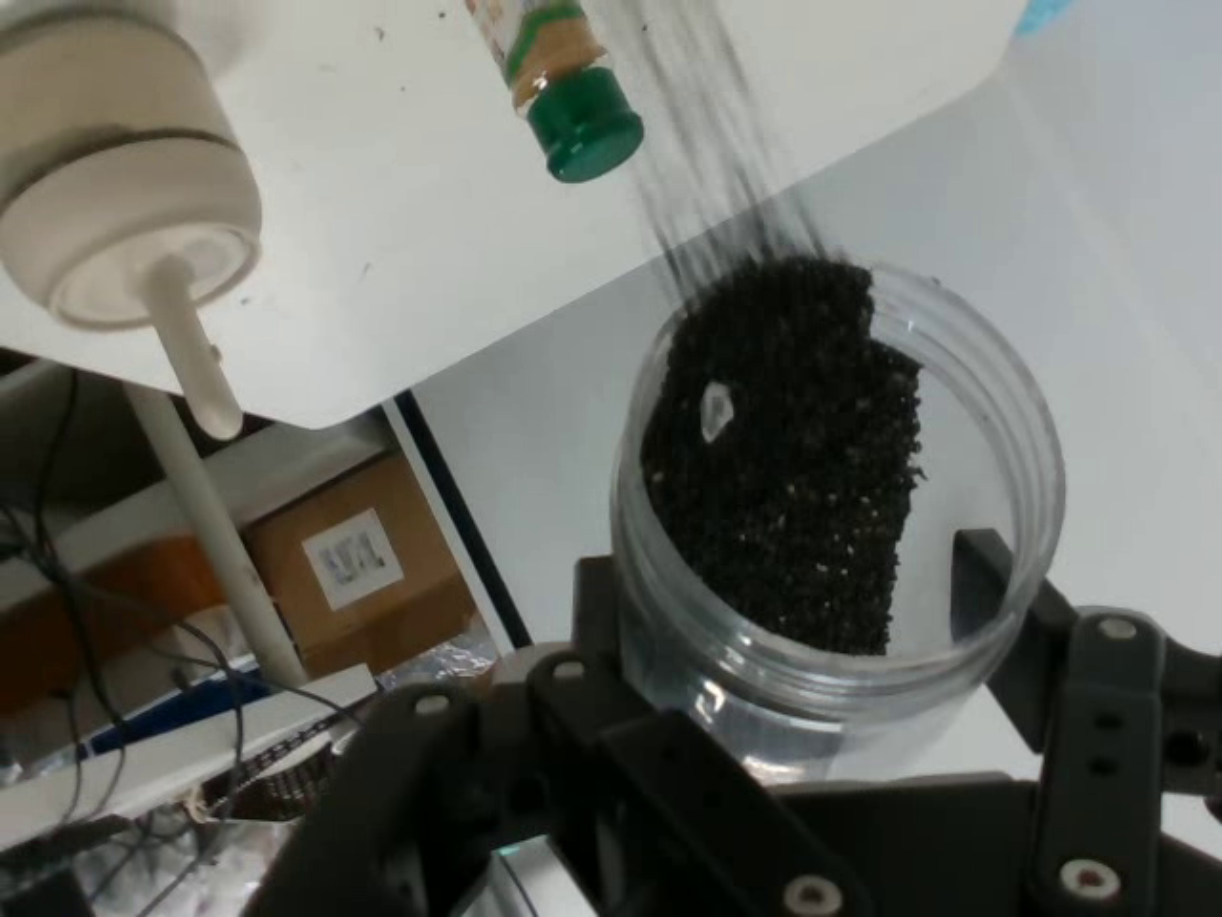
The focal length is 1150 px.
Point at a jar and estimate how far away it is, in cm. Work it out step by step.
Pixel: (548, 56)
Opposite edges: (512, 99), (604, 52)
Size in the image = √((604 − 512)² + (99 − 52)²) = 103 px
Real size ≈ 3.5 cm
Depth = focal length × real size ÷ size in the image = 1150 × 3.5 ÷ 103 = 39.1 cm
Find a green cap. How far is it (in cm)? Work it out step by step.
Pixel: (583, 119)
Opposite edges: (562, 79), (608, 171)
Size in the image = √((608 − 562)² + (171 − 79)²) = 103 px
Real size ≈ 3.6 cm
Depth = focal length × real size ÷ size in the image = 1150 × 3.6 ÷ 103 = 40.2 cm
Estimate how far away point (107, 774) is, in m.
0.85
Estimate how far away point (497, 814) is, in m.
0.14
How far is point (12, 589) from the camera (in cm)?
130.7
